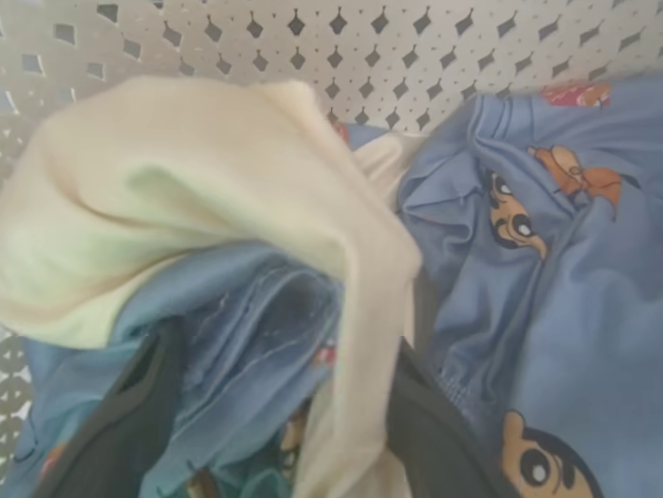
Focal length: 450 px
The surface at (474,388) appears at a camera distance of 0.131 m.
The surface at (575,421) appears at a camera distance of 0.112 m.
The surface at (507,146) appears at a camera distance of 0.143 m.
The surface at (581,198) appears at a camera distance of 0.136 m.
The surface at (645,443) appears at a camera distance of 0.106 m.
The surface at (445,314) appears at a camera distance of 0.137 m.
